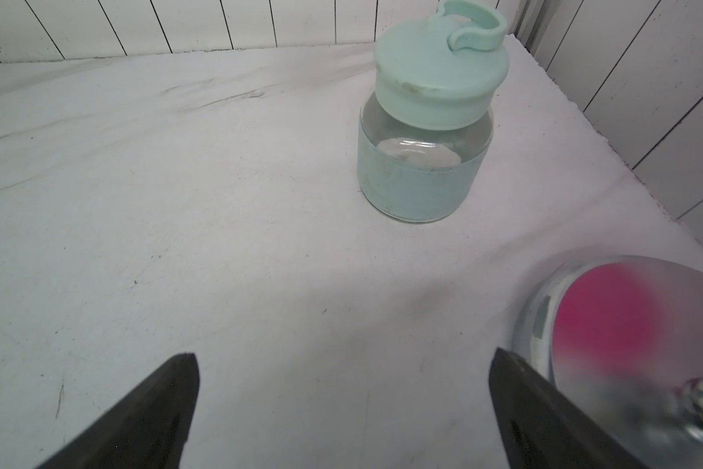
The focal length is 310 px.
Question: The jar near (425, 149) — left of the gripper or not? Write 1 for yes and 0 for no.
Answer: 0

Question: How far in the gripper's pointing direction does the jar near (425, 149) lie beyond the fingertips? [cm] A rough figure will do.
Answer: 9 centimetres

